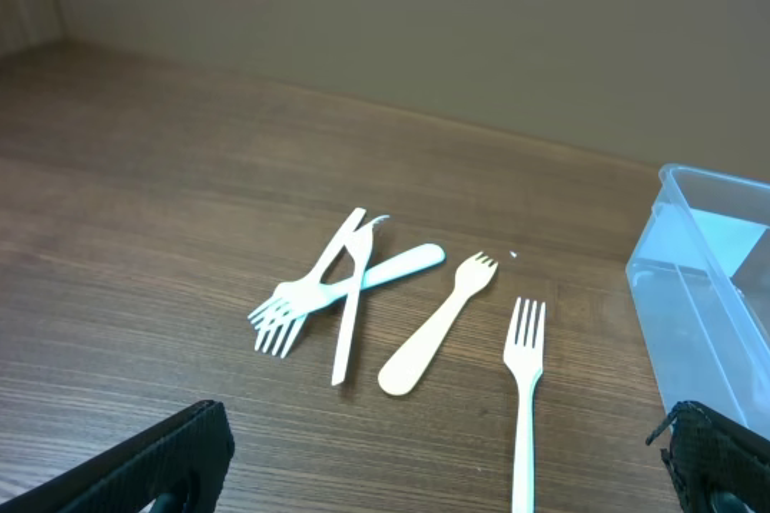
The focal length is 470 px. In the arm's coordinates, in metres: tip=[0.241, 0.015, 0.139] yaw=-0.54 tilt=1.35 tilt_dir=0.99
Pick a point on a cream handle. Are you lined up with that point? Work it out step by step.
Cream handle: at (405, 366)
Going straight down, the gripper lands: below the image
Offset right in the image ≈ -0.002 m
Offset up in the image ≈ 0.129 m
Image right, in the arm's axes = (cos(yaw), sin(yaw)) = (cos(-0.54), sin(-0.54)) = (0.858, -0.514)
Image up, in the arm's axes = (-sin(yaw), cos(yaw)) = (0.514, 0.858)
Move = offset right · image right + offset up · image up = -0.002 · (0.858, -0.514) + 0.129 · (0.514, 0.858) = (0.065, 0.112) m
Goal = tip + move = (0.241, 0.015) + (0.065, 0.112) = (0.306, 0.127) m
Length of the move = √(0.065² + 0.112²) = 0.129 m
Lined up (within 0.02 m)? 0.129 ≥ 0.02, so no
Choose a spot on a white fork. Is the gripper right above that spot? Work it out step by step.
White fork: at (524, 351)
Going straight down, the gripper lands: below the image
Offset right in the image ≈ 0.078 m
Offset up in the image ≈ 0.154 m
Image right, in the arm's axes = (cos(yaw), sin(yaw)) = (cos(-0.54), sin(-0.54)) = (0.858, -0.514)
Image up, in the arm's axes = (-sin(yaw), cos(yaw)) = (0.514, 0.858)
Move = offset right · image right + offset up · image up = 0.078 · (0.858, -0.514) + 0.154 · (0.514, 0.858) = (0.146, 0.092) m
Goal = tip + move = (0.241, 0.015) + (0.146, 0.092) = (0.387, 0.107) m
Length of the move = √(0.146² + 0.092²) = 0.173 m
Lined up (within 0.02 m)? 0.173 ≥ 0.02, so no
